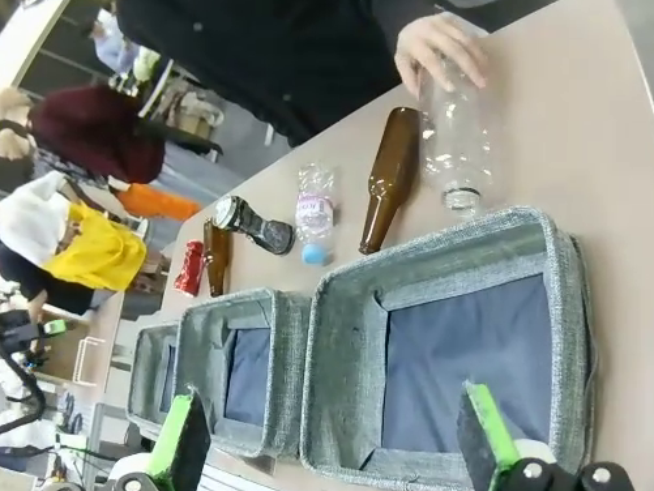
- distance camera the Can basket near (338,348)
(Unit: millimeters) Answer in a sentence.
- Seen from the camera, the Can basket near (338,348) lies at a depth of 536 mm.
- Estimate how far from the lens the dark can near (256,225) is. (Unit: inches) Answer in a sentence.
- The z-distance from the camera to the dark can near (256,225) is 29.7 in.
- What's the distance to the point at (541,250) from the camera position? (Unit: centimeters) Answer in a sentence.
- The point at (541,250) is at a depth of 39.7 cm.
